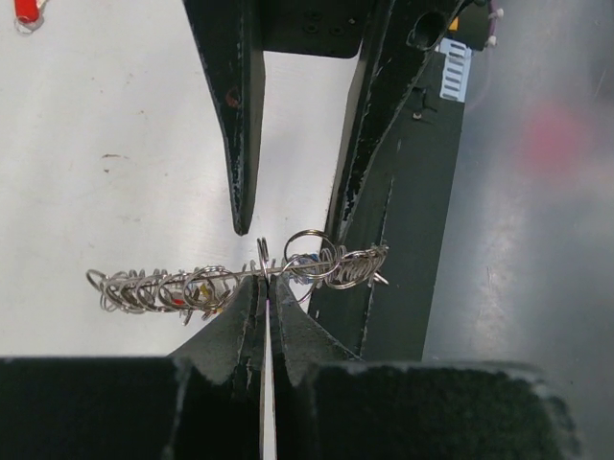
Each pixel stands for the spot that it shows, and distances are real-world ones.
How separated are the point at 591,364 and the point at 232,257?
404 mm

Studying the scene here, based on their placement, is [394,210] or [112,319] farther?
[394,210]

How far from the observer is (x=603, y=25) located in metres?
0.527

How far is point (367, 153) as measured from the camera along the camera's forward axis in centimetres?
13.2

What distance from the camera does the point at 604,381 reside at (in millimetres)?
472

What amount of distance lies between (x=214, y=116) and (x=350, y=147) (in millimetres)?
334

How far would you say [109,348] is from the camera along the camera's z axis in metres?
0.388

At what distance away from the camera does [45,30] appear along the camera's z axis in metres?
0.413

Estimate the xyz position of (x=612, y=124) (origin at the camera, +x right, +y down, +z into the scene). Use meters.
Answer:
(0.355, -0.124, 0.514)

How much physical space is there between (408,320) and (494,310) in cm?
9.7

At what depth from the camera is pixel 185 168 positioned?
421mm

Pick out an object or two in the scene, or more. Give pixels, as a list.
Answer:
- keyring (177,285)

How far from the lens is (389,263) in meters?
0.446

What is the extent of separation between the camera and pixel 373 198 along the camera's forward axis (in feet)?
1.484

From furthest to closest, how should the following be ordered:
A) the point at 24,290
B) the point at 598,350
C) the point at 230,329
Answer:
1. the point at 598,350
2. the point at 24,290
3. the point at 230,329

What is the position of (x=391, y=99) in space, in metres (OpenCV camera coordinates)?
(0.024, -0.038, 0.123)

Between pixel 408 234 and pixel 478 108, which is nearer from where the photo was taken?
pixel 408 234

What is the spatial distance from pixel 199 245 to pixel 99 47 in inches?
9.27
